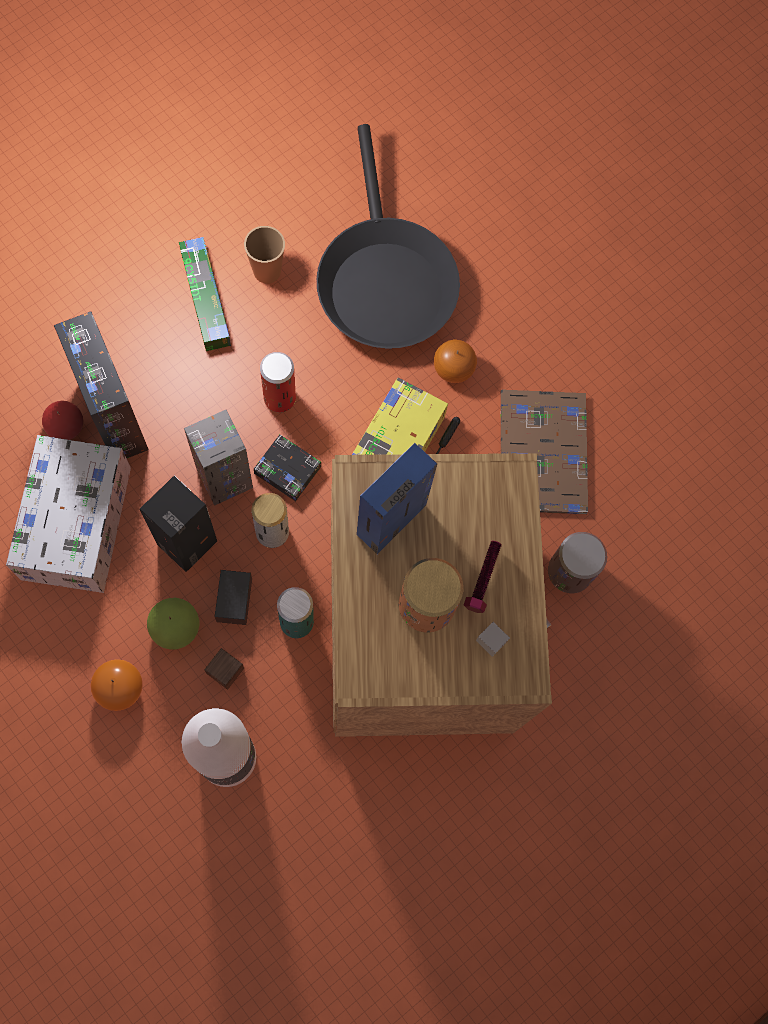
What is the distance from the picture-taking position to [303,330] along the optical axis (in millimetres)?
2124

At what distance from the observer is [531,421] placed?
6.838ft

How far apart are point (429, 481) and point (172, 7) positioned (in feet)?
3.994

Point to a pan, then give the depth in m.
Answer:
(386, 274), 2.155 m

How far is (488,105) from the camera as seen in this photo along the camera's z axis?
2263mm

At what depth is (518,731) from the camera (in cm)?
195.2

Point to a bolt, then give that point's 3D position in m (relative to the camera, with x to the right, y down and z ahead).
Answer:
(483, 580), at (0.129, 0.089, 1.644)

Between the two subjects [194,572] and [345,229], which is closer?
[194,572]

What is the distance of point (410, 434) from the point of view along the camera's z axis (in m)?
2.014

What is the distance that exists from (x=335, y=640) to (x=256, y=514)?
331mm

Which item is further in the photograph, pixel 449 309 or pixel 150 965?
pixel 449 309

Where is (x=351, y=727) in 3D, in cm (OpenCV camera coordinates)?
(-4.7, 31.1, 182.6)

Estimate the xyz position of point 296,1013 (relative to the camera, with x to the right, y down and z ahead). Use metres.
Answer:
(-0.126, 0.724, 1.824)

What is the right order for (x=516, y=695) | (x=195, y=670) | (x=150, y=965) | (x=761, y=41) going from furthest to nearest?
(x=761, y=41), (x=195, y=670), (x=150, y=965), (x=516, y=695)

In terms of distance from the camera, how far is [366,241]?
7.090 feet

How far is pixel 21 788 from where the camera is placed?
74.59 inches

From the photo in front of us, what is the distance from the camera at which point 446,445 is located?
2078 mm

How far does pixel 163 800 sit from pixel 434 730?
1.381ft

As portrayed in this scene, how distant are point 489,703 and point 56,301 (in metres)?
1.037
